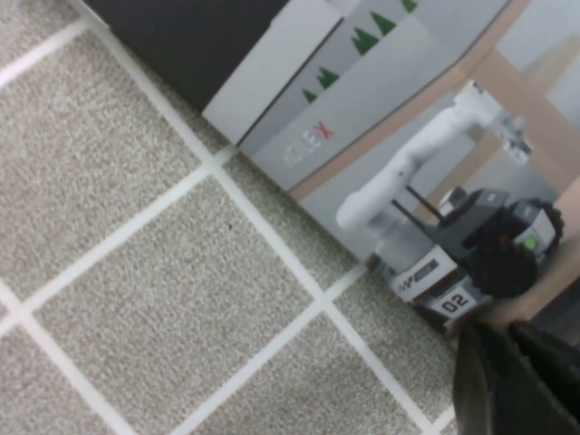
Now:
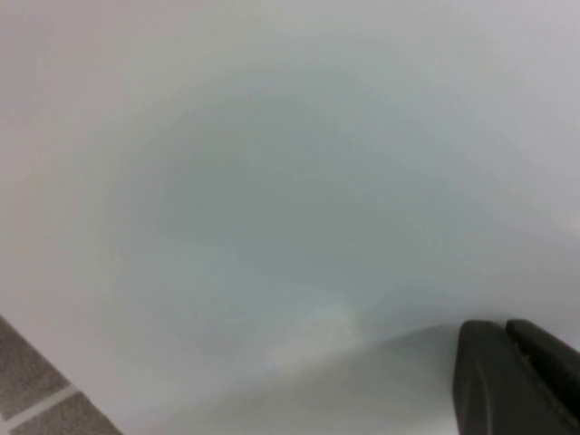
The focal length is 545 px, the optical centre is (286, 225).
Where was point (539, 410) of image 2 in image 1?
on the gripper
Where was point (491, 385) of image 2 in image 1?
on the gripper
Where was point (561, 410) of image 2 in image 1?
on the gripper
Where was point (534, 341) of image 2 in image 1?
on the gripper
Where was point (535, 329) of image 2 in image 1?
on the gripper
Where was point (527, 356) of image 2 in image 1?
on the gripper
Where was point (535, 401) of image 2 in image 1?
on the gripper
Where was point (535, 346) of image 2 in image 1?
on the gripper
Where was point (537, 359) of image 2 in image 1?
on the gripper
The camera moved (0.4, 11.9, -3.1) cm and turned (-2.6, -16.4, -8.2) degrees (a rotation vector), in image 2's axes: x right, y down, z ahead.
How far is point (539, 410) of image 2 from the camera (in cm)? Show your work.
In image 1: it moves with the camera, so can't triangulate
Depth by eye ≈ 7.7 cm
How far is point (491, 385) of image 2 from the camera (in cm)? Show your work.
In image 1: it moves with the camera, so can't triangulate
Depth by eye ≈ 8.5 cm
